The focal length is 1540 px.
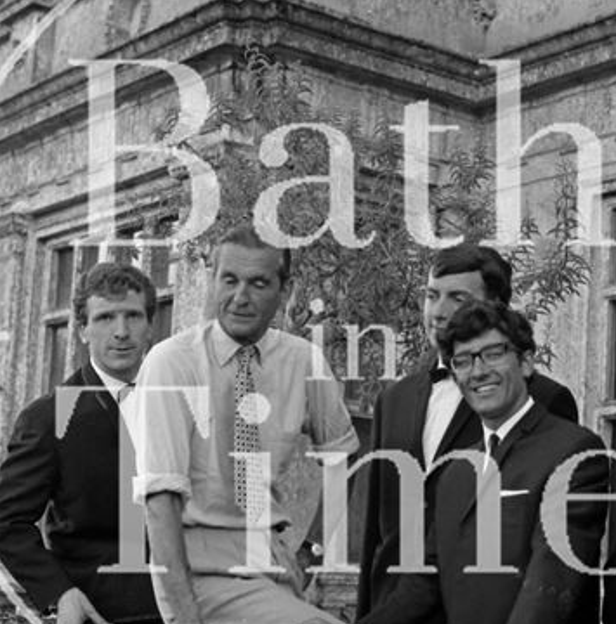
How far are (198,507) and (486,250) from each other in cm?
113

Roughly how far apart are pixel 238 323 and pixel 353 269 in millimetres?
3451

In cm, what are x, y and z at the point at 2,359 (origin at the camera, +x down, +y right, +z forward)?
(42, -266, 1354)

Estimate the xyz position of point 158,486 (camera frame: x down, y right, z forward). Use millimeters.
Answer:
(407, -348, 3604)

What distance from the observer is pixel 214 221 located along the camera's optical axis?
8.06 meters

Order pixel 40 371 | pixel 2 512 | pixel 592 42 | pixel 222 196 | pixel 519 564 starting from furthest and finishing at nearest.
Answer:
pixel 40 371
pixel 592 42
pixel 222 196
pixel 2 512
pixel 519 564

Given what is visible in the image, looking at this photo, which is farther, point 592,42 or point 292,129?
point 592,42

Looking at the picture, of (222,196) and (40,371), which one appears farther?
(40,371)

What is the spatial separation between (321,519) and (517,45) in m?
6.76

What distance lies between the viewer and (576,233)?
32.9 ft

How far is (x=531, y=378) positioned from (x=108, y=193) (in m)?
8.33

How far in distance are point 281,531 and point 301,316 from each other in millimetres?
3544

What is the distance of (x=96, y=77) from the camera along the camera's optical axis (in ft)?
39.0

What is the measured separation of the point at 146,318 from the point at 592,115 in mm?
6431

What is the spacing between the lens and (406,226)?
7772mm

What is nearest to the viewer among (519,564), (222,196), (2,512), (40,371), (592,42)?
(519,564)

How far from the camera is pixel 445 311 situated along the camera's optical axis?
422 cm

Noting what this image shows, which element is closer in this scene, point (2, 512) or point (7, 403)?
point (2, 512)

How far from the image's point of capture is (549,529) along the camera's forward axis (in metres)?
3.46

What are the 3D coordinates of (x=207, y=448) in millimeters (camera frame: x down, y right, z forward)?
(338, -250, 3833)

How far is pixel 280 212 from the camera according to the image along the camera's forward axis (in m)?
7.50

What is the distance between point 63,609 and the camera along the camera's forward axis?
156 inches

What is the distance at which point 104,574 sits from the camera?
4.29 meters
